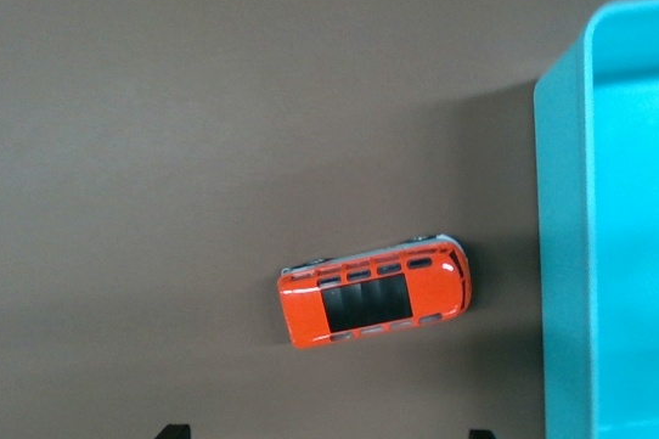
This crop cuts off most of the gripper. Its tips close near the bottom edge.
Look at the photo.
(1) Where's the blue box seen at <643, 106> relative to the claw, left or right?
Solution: right
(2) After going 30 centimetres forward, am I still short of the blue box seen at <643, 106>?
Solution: nope
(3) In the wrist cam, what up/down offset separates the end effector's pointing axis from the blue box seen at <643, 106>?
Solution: 14.6 centimetres up
